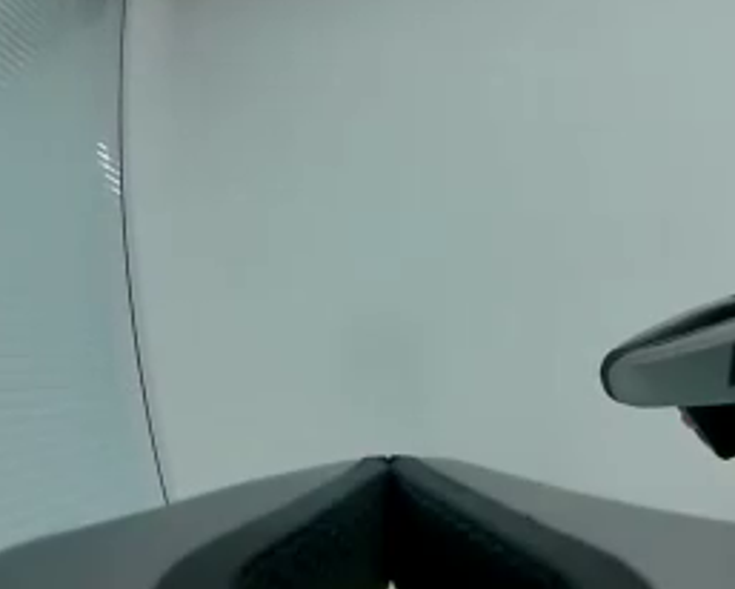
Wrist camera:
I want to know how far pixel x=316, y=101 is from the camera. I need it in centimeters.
108.8 centimeters
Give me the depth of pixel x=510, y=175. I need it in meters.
0.982 meters
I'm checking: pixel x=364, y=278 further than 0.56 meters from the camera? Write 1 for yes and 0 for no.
1
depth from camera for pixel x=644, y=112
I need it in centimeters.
94.6 centimeters
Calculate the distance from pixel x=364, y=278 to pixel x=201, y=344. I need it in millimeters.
432 millimeters
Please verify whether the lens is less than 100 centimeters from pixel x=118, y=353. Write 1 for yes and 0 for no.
1
